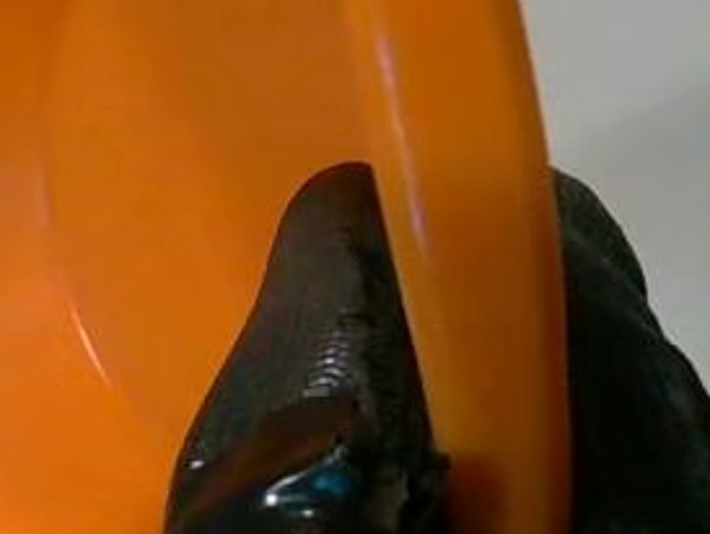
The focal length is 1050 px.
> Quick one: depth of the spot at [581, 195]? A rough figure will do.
0.07 metres
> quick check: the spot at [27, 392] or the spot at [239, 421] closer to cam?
the spot at [239, 421]
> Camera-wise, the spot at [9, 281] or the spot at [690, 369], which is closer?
the spot at [690, 369]
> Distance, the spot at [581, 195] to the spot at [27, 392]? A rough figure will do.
0.13 metres
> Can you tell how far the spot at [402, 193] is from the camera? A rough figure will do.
0.06 metres
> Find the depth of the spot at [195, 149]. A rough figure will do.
0.14 metres
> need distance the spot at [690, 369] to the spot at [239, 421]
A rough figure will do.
0.03 metres
